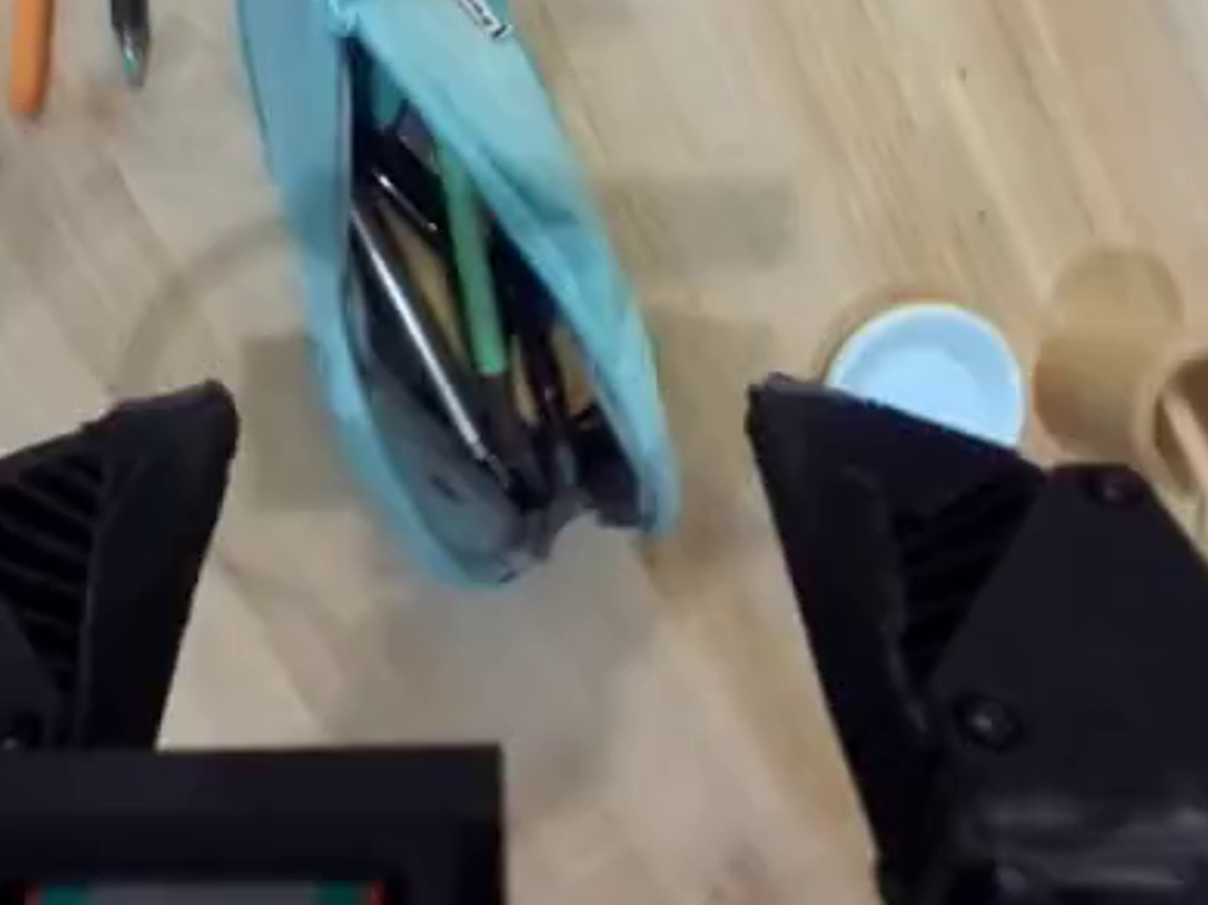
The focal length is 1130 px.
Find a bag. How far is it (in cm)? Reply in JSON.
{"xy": [370, 7], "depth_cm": 29.3}
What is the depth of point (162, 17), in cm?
38.1
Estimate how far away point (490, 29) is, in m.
0.349
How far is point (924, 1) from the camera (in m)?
0.410
